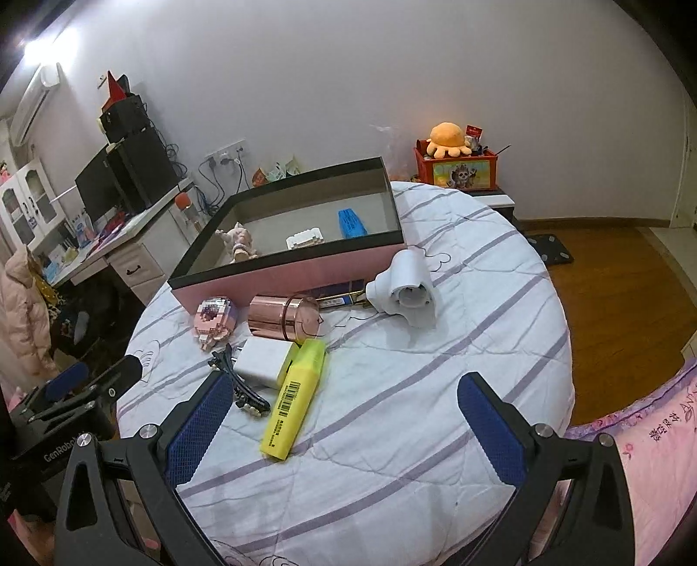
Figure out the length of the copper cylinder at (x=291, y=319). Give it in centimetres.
6.7 centimetres
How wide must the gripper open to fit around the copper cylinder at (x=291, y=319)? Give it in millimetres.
36 millimetres
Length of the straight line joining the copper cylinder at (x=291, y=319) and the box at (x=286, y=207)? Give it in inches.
11.7 inches
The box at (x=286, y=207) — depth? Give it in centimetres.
44.9 centimetres
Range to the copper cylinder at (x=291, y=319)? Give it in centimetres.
21.8 centimetres
